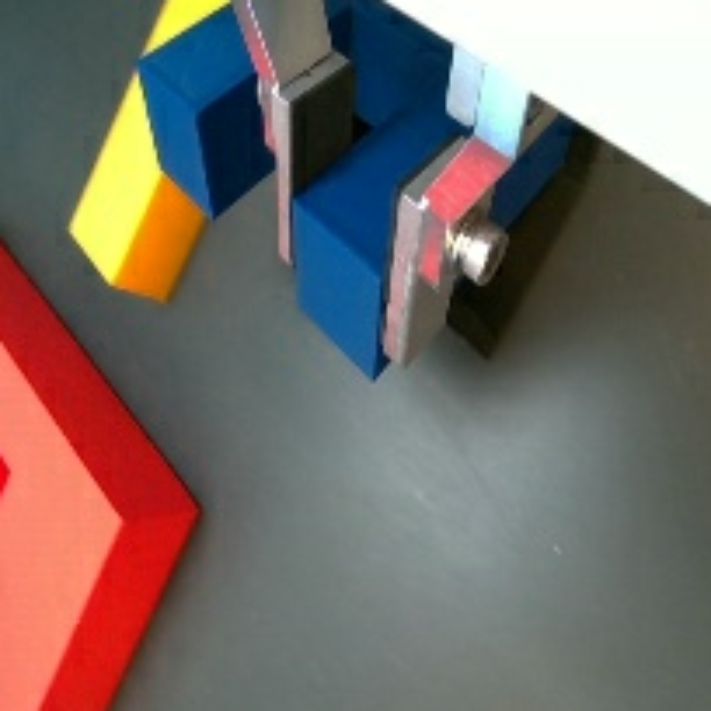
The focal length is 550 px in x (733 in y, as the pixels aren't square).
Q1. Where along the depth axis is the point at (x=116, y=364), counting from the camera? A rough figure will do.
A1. 29 cm

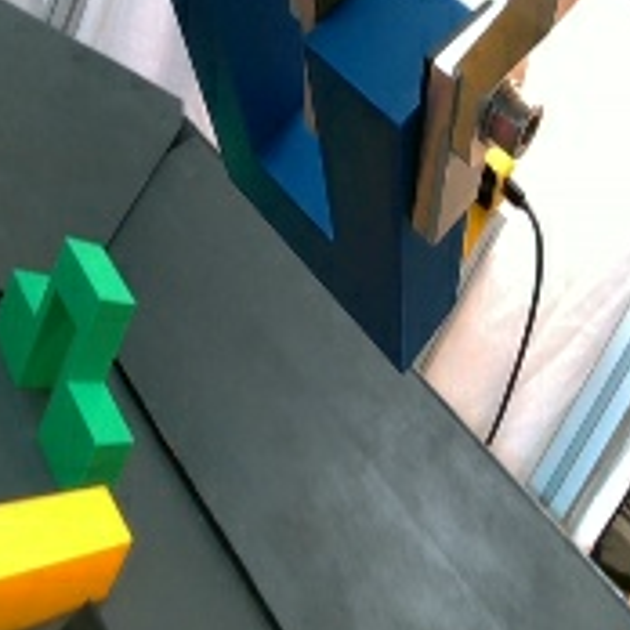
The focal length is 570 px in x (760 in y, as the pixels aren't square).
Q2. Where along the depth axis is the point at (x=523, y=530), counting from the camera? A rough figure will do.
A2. 45 cm

